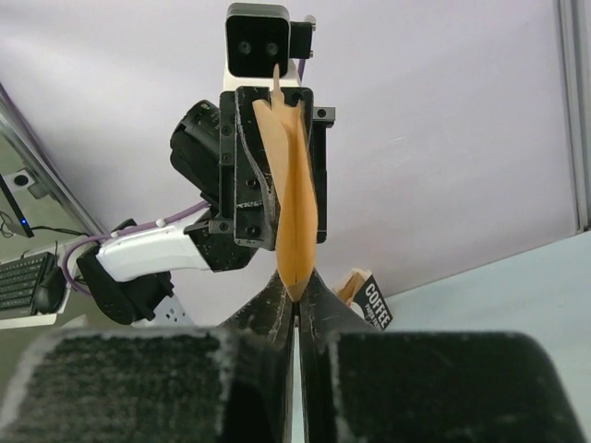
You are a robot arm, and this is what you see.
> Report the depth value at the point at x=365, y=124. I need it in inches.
roughly 28.2 inches
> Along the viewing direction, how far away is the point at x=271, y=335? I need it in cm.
roughly 7.3 centimetres
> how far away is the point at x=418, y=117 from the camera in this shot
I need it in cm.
roughly 70.5 centimetres
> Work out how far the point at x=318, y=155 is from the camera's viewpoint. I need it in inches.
roughly 10.1 inches
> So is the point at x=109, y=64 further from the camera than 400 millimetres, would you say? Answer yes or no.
yes
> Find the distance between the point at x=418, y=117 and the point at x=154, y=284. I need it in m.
roughly 0.565 metres
